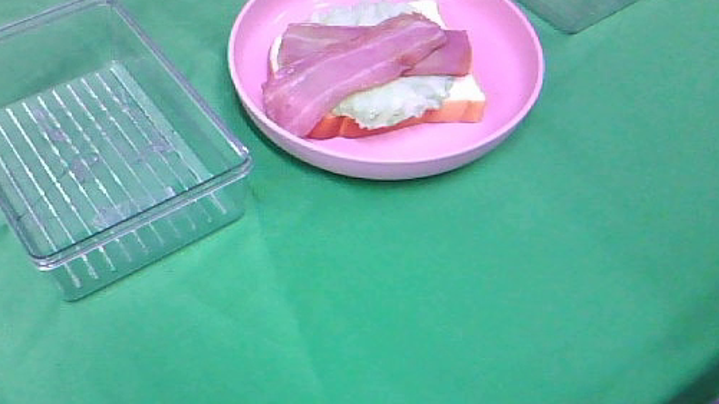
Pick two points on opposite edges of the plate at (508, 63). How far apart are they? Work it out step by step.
Real span ≈ 19.9 cm
Edge pixels: (234, 85), (540, 85)
Span in pixels = 540 - 234 = 306 px
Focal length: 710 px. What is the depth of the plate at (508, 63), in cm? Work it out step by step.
Distance from the camera = focal length · real span / span in pixels = 710 · 19.9 / 306 = 46.2 cm
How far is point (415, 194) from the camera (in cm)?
45.2
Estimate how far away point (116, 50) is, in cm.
50.7
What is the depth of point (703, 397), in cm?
41.3
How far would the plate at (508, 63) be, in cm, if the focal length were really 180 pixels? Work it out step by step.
Distance from the camera = focal length · real span / span in pixels = 180 · 19.9 / 306 = 11.7 cm
